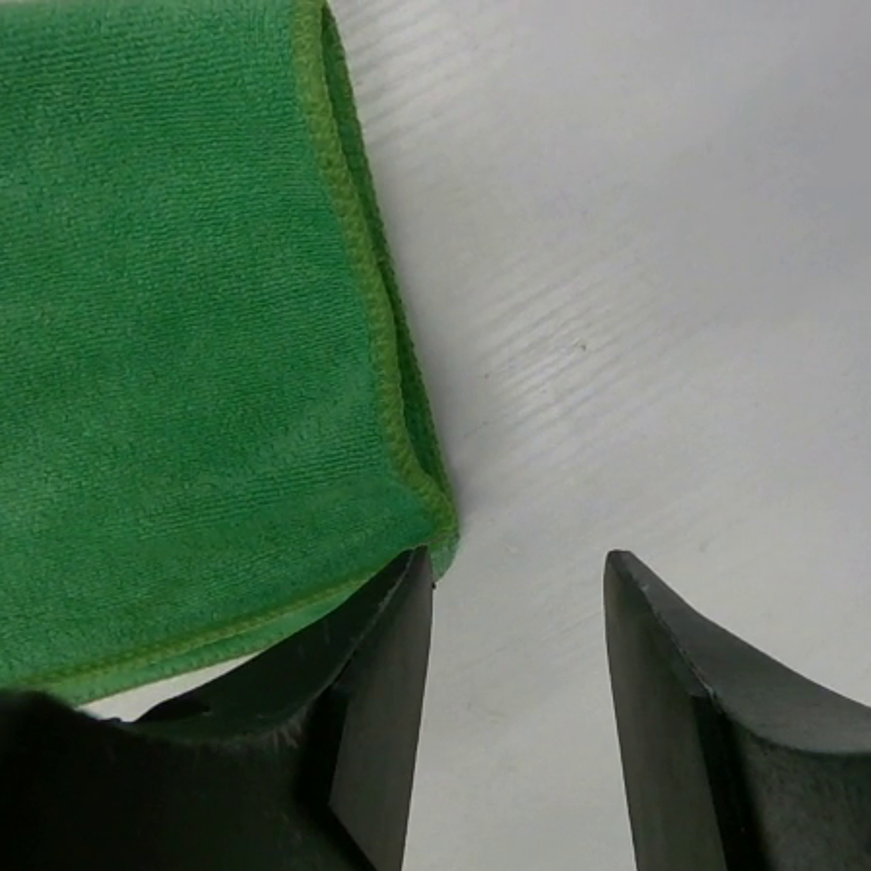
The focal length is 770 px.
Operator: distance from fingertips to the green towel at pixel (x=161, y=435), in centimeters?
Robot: 8.9 cm
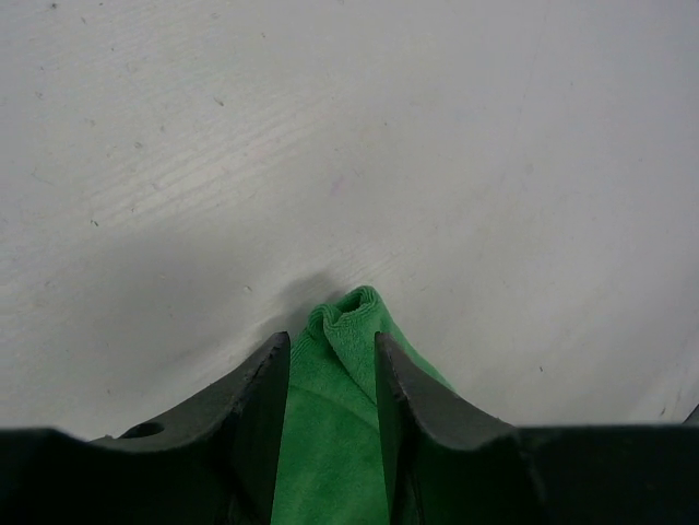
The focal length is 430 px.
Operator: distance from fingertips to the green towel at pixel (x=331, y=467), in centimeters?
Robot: 13.2 cm
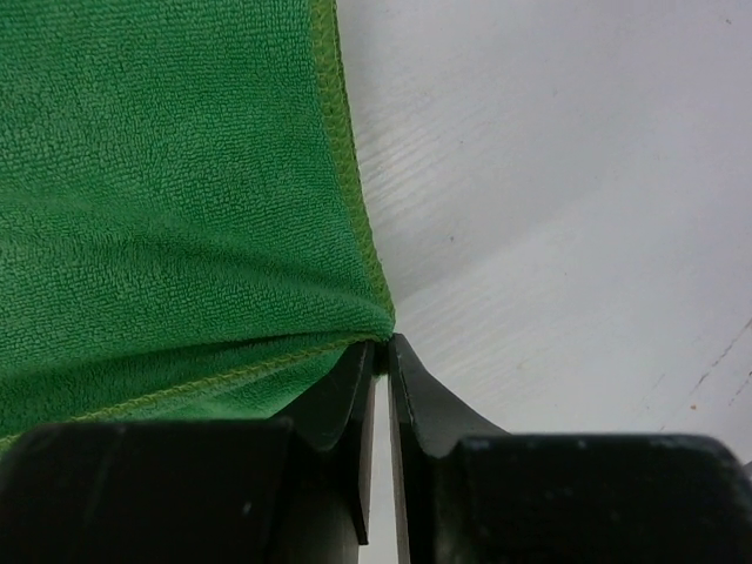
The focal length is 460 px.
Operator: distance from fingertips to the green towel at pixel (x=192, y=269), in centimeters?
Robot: 6.2 cm
